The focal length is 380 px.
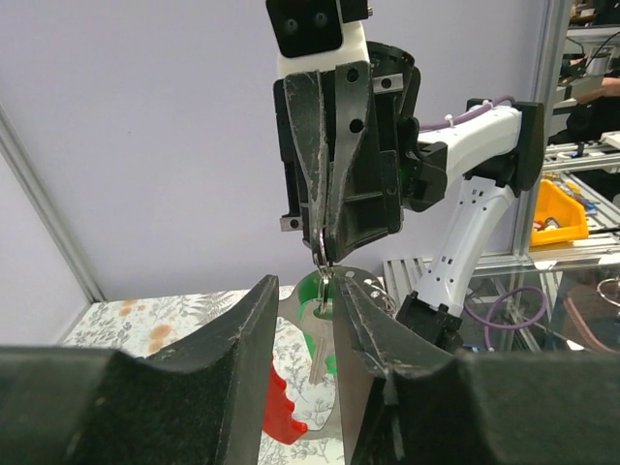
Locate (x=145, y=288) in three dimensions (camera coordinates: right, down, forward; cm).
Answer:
(-42.4, 12.9, 95.4)

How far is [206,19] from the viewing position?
643 millimetres

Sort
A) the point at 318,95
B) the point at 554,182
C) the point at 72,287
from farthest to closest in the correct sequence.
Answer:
1. the point at 554,182
2. the point at 72,287
3. the point at 318,95

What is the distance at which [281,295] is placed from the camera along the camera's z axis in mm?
837

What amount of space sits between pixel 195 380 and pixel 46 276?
97.7 cm

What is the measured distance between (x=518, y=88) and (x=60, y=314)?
3.505 ft

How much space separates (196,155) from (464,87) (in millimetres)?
531

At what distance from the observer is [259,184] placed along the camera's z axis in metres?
0.799

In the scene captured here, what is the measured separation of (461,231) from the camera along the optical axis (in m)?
0.524

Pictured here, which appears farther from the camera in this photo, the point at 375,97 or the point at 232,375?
the point at 375,97

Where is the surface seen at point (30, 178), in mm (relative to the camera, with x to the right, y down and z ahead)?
(-602, -126, 795)

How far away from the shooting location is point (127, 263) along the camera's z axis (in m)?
0.917

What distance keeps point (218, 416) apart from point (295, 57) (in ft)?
0.727

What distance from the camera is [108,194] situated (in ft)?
2.701

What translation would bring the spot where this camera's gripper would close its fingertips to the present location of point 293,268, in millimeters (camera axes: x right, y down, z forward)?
(-42, 56, 757)

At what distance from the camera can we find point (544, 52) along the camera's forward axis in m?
0.612

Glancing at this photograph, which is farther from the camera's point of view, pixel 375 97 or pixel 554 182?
pixel 554 182

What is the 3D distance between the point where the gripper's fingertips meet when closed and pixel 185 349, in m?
0.076

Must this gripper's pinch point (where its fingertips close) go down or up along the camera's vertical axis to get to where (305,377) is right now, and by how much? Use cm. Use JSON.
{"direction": "down", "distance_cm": 21.8}

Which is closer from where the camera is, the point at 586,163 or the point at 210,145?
the point at 210,145

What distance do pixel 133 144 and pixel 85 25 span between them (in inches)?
8.50

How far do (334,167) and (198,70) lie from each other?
2.008 ft

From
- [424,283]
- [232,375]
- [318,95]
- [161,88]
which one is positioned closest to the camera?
[232,375]

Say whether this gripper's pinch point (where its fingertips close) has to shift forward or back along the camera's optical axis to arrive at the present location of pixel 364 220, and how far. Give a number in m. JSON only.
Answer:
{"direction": "forward", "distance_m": 0.072}

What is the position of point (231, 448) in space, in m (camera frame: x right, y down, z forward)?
(-0.016, 0.041, 0.072)

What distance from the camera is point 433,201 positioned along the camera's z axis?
1.150 feet

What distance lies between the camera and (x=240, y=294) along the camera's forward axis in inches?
34.04
